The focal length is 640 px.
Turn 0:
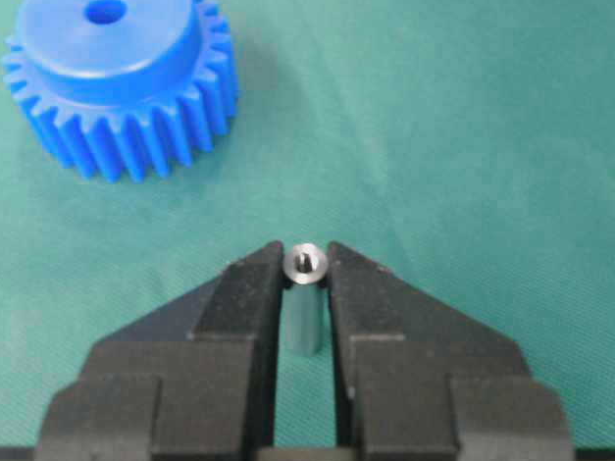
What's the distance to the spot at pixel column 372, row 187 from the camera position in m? 0.228 metres from the camera.
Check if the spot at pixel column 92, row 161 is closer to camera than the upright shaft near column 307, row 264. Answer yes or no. no
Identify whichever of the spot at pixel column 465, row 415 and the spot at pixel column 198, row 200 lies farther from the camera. The more distant is the spot at pixel column 198, row 200.
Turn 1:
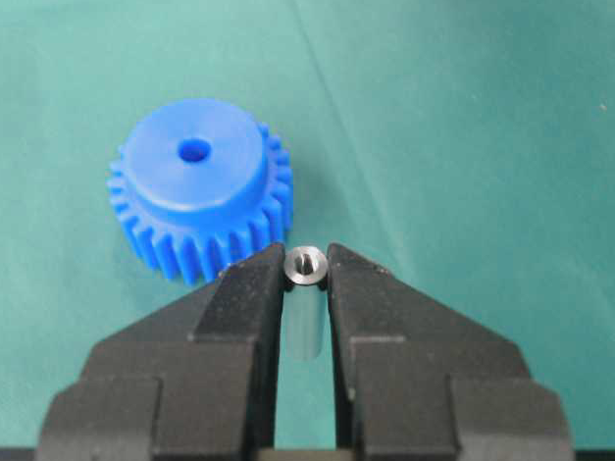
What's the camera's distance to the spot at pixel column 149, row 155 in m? It's 0.265 metres away.
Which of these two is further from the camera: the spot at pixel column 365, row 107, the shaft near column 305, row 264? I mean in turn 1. Looks like the spot at pixel column 365, row 107.
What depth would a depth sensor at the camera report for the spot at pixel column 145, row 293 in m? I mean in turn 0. About 0.207 metres.
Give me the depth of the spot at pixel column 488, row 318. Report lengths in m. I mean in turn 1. Its depth is about 0.270 metres.
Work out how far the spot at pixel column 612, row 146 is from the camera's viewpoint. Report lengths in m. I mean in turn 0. The camera is 0.238 metres from the spot at pixel column 612, row 146.
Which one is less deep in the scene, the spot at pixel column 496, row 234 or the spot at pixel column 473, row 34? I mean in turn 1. Pretty sure it's the spot at pixel column 496, row 234.
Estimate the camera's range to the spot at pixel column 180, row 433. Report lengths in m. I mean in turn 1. 0.078 metres from the camera.
